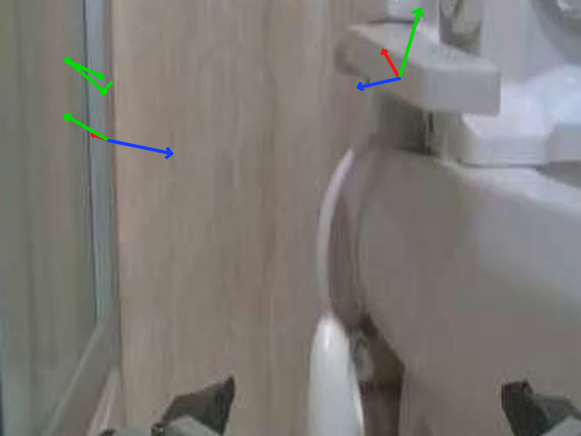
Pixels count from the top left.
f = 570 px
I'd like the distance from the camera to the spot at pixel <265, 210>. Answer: Roughly 0.906m.
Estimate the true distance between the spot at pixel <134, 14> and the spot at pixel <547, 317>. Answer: Roughly 0.660m.
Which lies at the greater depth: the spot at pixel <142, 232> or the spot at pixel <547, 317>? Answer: The spot at pixel <142, 232>.
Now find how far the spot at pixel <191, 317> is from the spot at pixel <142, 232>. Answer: Roughly 0.126m.
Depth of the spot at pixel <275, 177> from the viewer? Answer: Roughly 0.901m.
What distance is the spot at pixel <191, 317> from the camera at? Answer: Roughly 0.913m.
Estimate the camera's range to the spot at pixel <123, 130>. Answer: Roughly 0.853m.
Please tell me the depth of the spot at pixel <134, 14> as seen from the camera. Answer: Roughly 0.835m.
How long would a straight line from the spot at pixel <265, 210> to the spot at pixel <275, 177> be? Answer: Roughly 0.043m.
